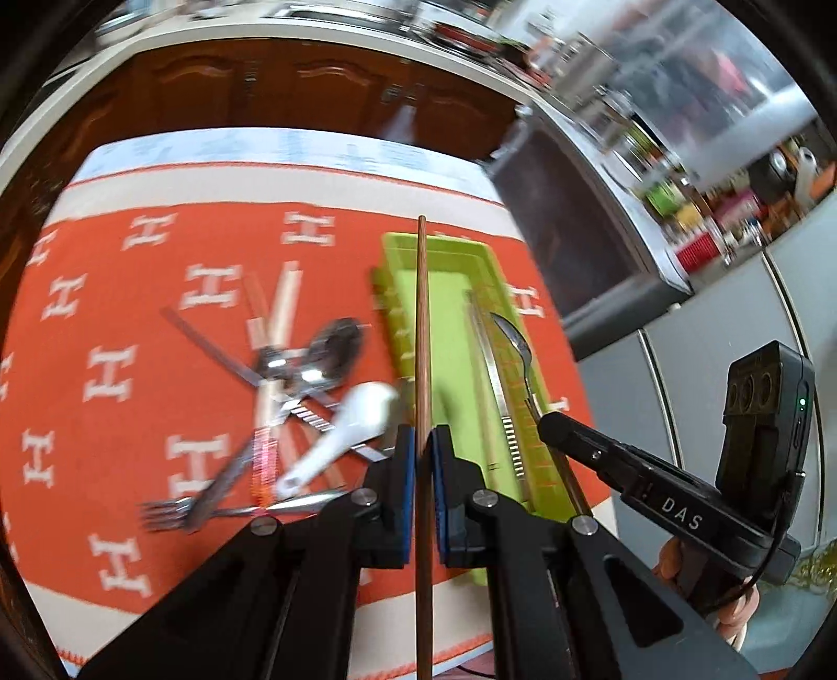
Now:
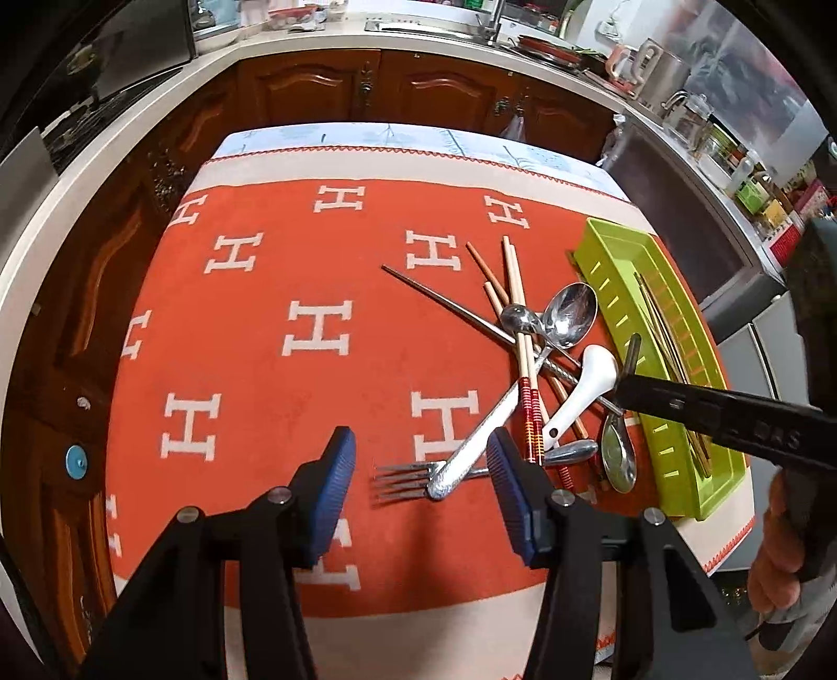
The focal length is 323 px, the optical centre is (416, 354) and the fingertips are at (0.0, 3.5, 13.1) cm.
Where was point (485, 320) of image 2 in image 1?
[239, 364]
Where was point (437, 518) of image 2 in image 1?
[193, 547]
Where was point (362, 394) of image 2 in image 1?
[133, 437]
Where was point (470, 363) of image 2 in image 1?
[220, 408]
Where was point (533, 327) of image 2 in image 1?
[281, 372]
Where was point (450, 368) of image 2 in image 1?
[201, 414]
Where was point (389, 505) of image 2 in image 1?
[158, 532]
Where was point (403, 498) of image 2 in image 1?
[166, 528]
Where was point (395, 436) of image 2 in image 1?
[155, 476]
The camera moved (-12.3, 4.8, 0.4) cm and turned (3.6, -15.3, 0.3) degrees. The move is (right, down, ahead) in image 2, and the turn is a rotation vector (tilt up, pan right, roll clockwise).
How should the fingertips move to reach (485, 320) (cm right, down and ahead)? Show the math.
Same point in image 1: (239, 364)
Lens distortion: too large to triangulate
Depth ≈ 23.8 cm
Right of the camera = (x - centre x) · depth / focal length = (485 - 416) · 23.8 / 323 = 5.1 cm
Down from the camera = (y - centre y) · depth / focal length = (320 - 354) · 23.8 / 323 = -2.5 cm
From the fingertips = (right, down, depth) - fingertips = (5.1, -2.5, 23.8) - (0.0, 3.5, 13.1) = (5.1, -6.0, 10.7) cm
Between the fingers? no
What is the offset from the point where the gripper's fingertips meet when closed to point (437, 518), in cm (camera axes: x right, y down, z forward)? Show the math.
Same point in image 1: (193, 547)
Lens distortion: too large to triangulate
Depth ≈ 17.7 cm
Right of the camera ≈ 1.2 cm
Down from the camera ≈ 9.9 cm
From the fingertips = (right, down, depth) - fingertips = (1.2, 9.9, 17.7) - (0.0, 3.5, 13.1) = (1.2, 6.4, 4.6) cm
Between the fingers? no
